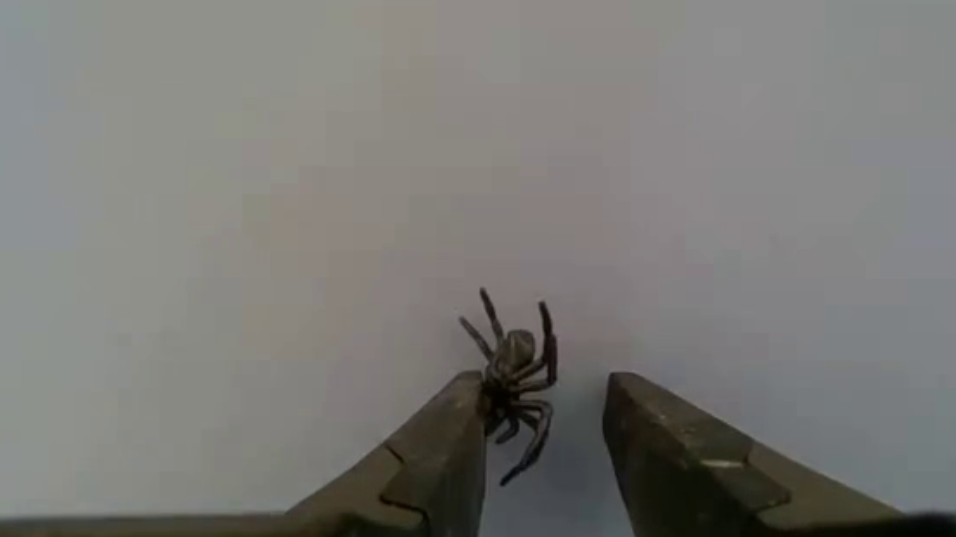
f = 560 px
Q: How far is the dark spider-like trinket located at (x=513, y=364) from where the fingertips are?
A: approx 16 mm
